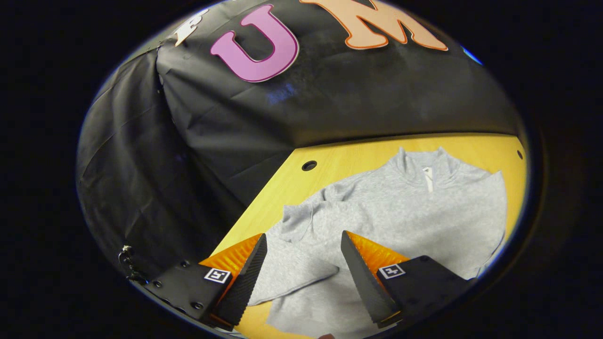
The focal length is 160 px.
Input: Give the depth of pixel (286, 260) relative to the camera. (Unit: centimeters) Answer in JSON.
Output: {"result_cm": 23.2}
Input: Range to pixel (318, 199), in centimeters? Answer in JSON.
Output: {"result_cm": 33.6}
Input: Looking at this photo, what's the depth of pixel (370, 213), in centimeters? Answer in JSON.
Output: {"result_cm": 27.2}
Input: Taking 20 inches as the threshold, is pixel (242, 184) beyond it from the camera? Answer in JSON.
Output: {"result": true}
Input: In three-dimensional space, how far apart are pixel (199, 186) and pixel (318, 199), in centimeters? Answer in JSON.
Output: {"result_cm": 64.5}
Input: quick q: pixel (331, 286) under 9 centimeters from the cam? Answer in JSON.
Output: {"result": false}
